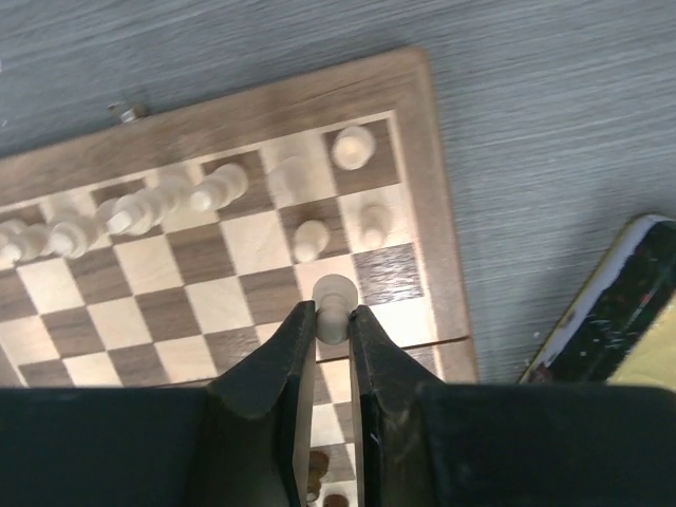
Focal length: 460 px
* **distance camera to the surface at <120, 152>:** 8.8 inches
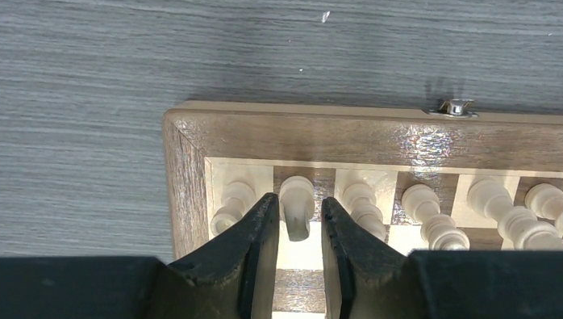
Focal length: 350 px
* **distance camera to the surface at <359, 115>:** 6.5 inches
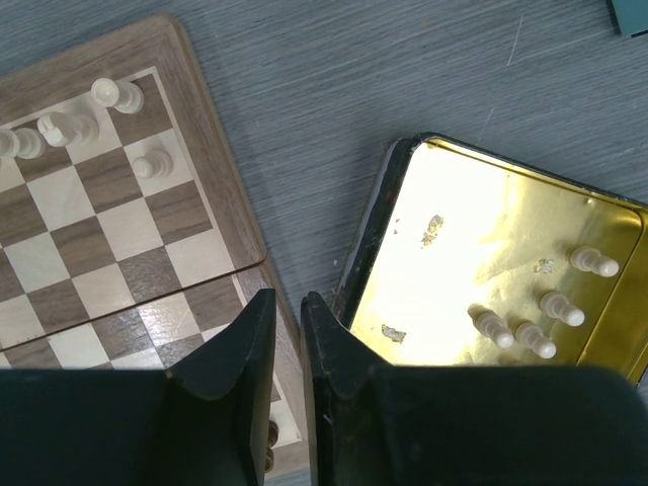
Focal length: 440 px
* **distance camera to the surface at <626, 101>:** 10.7 inches
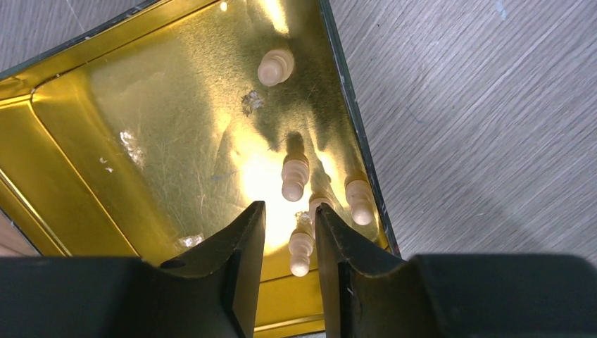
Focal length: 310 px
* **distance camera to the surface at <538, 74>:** 5.9 inches
